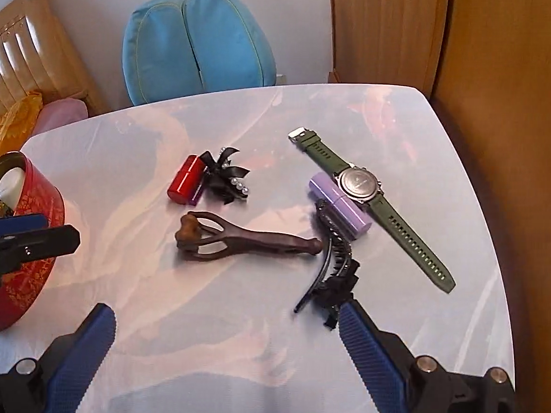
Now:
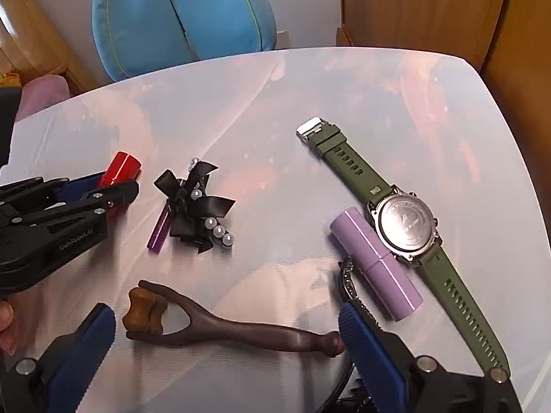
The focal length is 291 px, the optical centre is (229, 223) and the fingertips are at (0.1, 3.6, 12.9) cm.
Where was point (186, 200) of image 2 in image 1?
[218, 169]
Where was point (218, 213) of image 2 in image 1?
[239, 176]
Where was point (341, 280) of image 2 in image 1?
[318, 216]
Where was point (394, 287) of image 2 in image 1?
[350, 213]
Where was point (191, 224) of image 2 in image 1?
[221, 181]
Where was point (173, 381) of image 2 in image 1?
[205, 286]
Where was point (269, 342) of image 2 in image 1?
[273, 245]
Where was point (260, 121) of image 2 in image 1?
[265, 130]
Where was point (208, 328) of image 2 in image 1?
[235, 235]
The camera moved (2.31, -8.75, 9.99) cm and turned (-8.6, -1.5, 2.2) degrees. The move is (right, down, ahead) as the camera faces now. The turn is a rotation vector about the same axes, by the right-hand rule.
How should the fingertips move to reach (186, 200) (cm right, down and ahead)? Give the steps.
In image 1: (218, 169)
Lens distortion: small
Without the rotation = (218, 169) rotated by (8.6, 1.5, -2.2) degrees = (222, 123)
Parallax in y = 123 - 200 = -77 px
Pixels from centre = 123 - 223 = -100 px
Depth = (focal length · move down - pixels from centre · move ahead) / parallax = (291 · (-8.75) - (-100) · 9.99) / (-77) = (-2546.25 - (-999)) / (-77) = -1547.25 / (-77) = 20.1 cm
Right of the camera = (x - centre x) · depth / focal length = (186 - 229) · 20.1 / 291 = -3.0 cm
Down from the camera = (y - centre y) · depth / focal length = (200 - 223) · 20.1 / 291 = -1.6 cm
Offset = (right, down, depth) - fingertips = (-3.0, -1.6, 20.1) - (0.1, 3.6, 12.9) = (-3.1, -5.2, 7.2) cm
Between the fingers? no
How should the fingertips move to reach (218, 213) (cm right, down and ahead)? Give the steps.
In image 1: (239, 176)
Lens distortion: small
Without the rotation = (239, 176) rotated by (8.6, 1.5, -2.2) degrees = (244, 129)
Parallax in y = 129 - 213 = -84 px
Pixels from centre = 129 - 223 = -94 px
Depth = (focal length · move down - pixels from centre · move ahead) / parallax = (291 · (-8.75) - (-94) · 9.99) / (-84) = (-2546.25 - (-939.06)) / (-84) = -1607.19 / (-84) = 19.1 cm
Right of the camera = (x - centre x) · depth / focal length = (218 - 229) · 19.1 / 291 = -0.7 cm
Down from the camera = (y - centre y) · depth / focal length = (213 - 223) · 19.1 / 291 = -0.7 cm
Offset = (right, down, depth) - fingertips = (-0.7, -0.7, 19.1) - (0.1, 3.6, 12.9) = (-0.8, -4.3, 6.2) cm
Between the fingers? no
